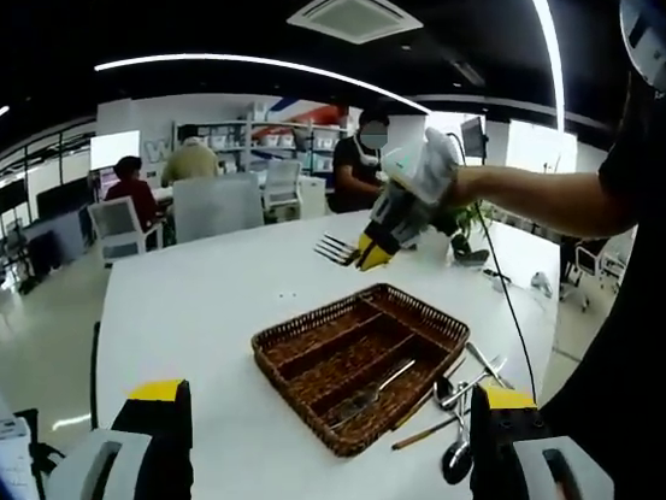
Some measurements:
The spot at (230, 411) lies at roughly eleven inches from the camera.
The white table located at (199, 312) has a depth from the camera of nineteen inches.
From the lens, the spot at (243, 162) is about one hundred fifty-five inches away.
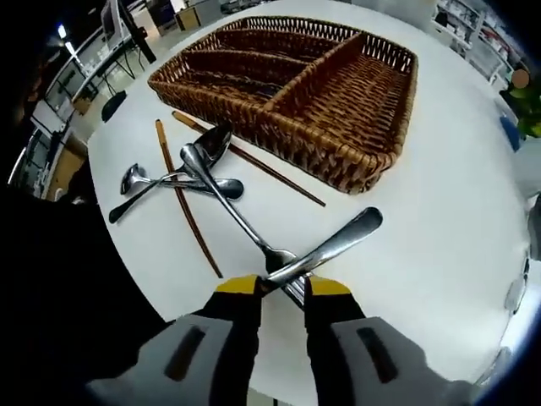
The spot at (198, 120) lies at roughly eight inches from the camera.
The fork located at (234, 213) has a depth from the camera of six inches.
From the lens, the tray located at (372, 110) is about six inches away.
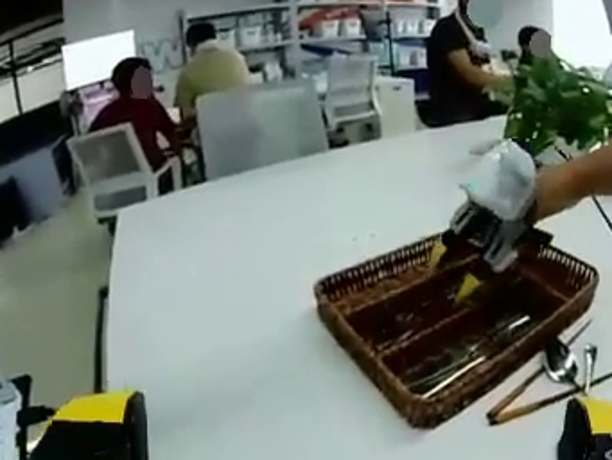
The white table located at (232, 342) lies at roughly twenty inches from the camera.
The brown wicker tray located at (375, 322) has a depth from the camera of nineteen inches.
From the lens, the spot at (485, 336) is about seventeen inches away.
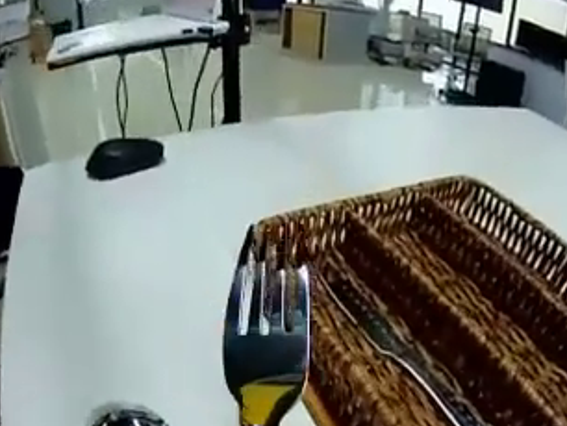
The metal utensil located at (430, 393) lies at roughly eight inches from the camera.
The silver fork located at (267, 326) has a depth from the camera of four inches.
From the lens, the black mouse located at (126, 158) is about eighteen inches away.
